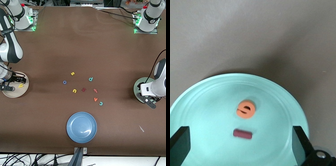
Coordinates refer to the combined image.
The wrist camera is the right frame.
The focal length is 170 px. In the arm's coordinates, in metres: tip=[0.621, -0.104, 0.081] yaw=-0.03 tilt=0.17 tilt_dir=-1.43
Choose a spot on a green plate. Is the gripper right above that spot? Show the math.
Green plate: at (188, 106)
Where the gripper would land: (243, 95)
Error right in the picture ≈ -0.075 m
Error up in the picture ≈ -0.012 m
Picture right, in the arm's axes = (cos(yaw), sin(yaw)) = (cos(-0.03), sin(-0.03)) = (1.000, -0.030)
Picture up, in the arm's axes = (-sin(yaw), cos(yaw)) = (0.030, 1.000)
Move = error right × picture right + error up × picture up = -0.075 × (1.000, -0.030) + (-0.012) × (0.030, 1.000) = (-0.075, -0.010) m
New position = tip + move = (0.621, -0.104) + (-0.075, -0.010) = (0.546, -0.114) m
Length of the move = √((-0.075)² + (-0.010)²) = 0.076 m
Lined up (within 0.02 m)? 0.076 ≥ 0.02, so no
